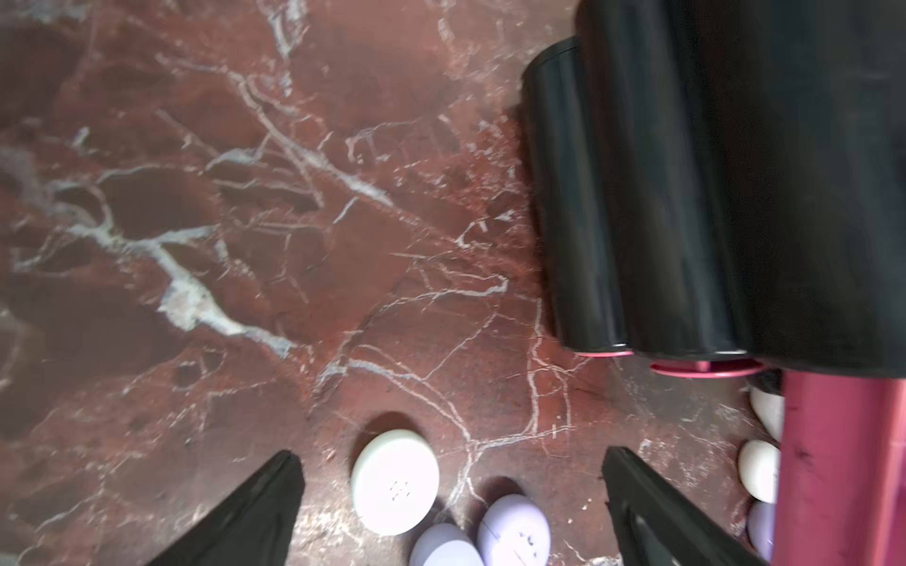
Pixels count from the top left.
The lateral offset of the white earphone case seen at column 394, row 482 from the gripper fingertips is 0.032 meters to the left.
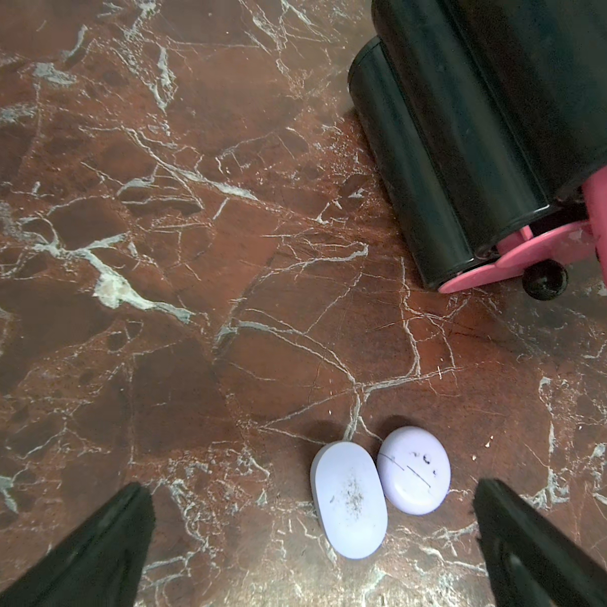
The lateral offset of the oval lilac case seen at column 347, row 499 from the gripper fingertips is 0.020 meters to the right.
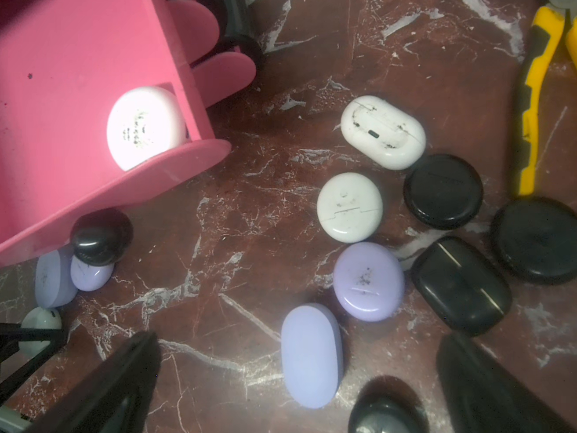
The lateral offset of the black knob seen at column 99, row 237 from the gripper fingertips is 0.106 meters to the left.
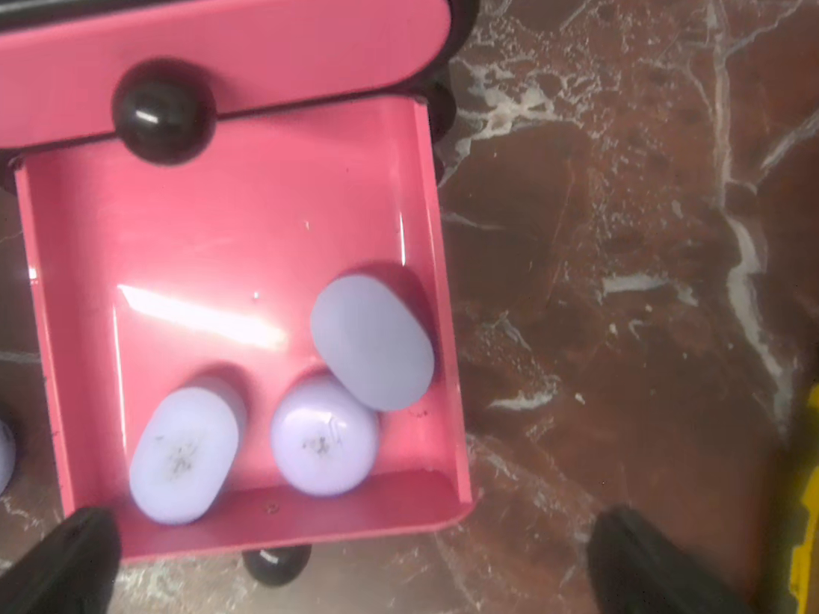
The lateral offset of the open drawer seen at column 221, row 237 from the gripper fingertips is 0.062 meters to the left.
